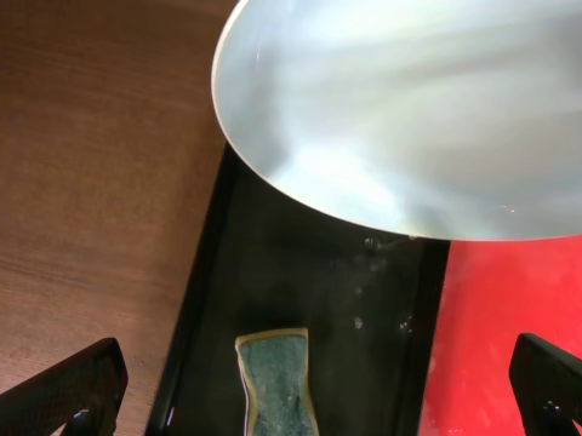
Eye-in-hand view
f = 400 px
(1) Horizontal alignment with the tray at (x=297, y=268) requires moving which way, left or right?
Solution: left
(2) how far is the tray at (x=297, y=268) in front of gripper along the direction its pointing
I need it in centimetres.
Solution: around 20.8 cm
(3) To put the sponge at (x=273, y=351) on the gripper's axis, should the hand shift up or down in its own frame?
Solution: down
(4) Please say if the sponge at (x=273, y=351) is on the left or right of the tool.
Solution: left
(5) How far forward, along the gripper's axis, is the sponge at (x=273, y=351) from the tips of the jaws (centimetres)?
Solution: around 14.8 cm
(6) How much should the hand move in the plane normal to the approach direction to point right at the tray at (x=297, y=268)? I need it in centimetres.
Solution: 2.0 cm left, 11.1 cm down
